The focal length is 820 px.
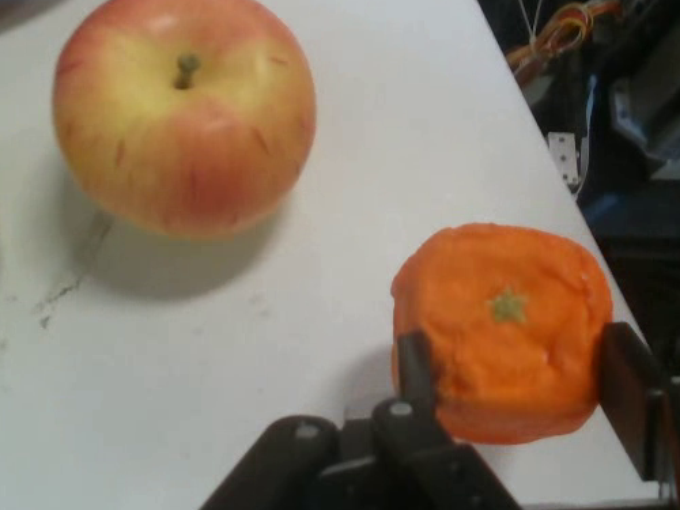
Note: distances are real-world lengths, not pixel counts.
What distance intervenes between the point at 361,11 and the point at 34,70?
0.13 meters

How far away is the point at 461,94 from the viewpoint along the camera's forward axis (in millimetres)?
323

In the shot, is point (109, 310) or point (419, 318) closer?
point (419, 318)

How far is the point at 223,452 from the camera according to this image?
275 millimetres

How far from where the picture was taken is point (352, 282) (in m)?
0.30

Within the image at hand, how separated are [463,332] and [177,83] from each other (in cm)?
10.9

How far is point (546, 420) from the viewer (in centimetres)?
17.7

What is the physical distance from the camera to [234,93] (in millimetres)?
227

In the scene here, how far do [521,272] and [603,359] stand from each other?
0.03 meters

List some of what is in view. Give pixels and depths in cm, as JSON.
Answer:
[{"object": "table", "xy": [337, 182], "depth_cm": 30.8}]

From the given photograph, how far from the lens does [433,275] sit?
19.0 cm

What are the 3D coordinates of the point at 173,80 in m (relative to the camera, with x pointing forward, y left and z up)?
(0.229, 0.046, 0.048)

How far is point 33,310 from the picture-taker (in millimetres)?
284

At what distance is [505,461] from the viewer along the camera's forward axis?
28.3 centimetres

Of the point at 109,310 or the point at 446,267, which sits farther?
the point at 109,310

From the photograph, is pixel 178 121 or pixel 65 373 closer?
pixel 178 121

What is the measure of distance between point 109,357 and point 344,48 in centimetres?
14.7

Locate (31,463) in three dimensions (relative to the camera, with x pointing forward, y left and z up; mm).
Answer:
(270, 98, -66)
